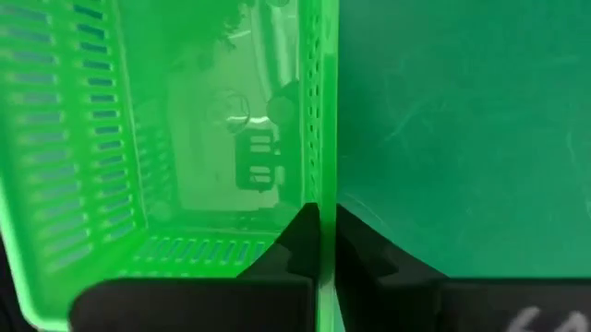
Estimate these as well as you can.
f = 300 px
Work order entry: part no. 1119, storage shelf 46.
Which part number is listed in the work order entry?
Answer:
The part number listed is 1119.
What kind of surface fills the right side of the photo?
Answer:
A plain dark green surface
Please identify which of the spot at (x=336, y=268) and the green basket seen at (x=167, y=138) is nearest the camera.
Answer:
spot at (x=336, y=268)
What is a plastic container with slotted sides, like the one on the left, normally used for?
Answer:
It is normally used for holding, storing or carrying small items.
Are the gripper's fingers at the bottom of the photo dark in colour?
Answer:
Yes, the gripper's fingers are black.
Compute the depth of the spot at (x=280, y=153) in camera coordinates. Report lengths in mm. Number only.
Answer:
140
